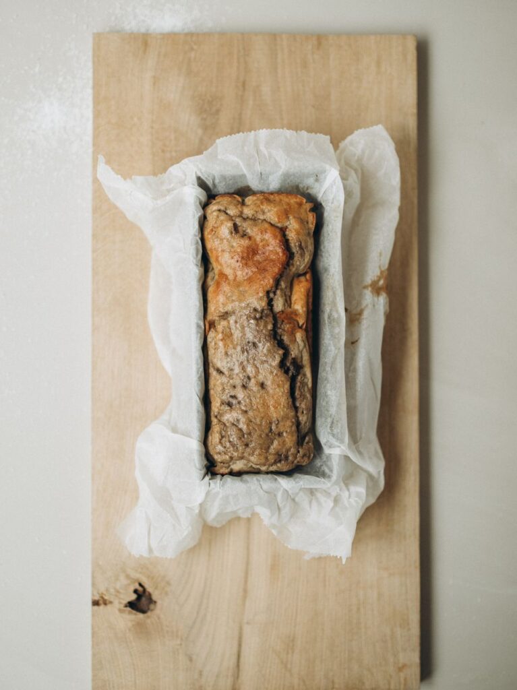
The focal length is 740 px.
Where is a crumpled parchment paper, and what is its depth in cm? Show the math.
Location: (342, 339)
Edges: (246, 515), (290, 133)
Size in the image = √((290 - 246)² + (515 - 133)²) = 385 px
Real size ≈ 34.5 cm
Distance from the camera = focal length · real size / size in the image = 740 · 34.5 / 385 = 66.3 cm
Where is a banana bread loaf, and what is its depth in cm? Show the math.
Location: (258, 332)
Edges: (258, 195), (258, 470)
Size in the image = 470 - 195 = 275 px
Real size ≈ 23.0 cm
Distance from the camera = focal length · real size / size in the image = 740 · 23.0 / 275 = 61.9 cm
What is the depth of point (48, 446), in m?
0.749
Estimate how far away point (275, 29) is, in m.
0.733
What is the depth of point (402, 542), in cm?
71.6
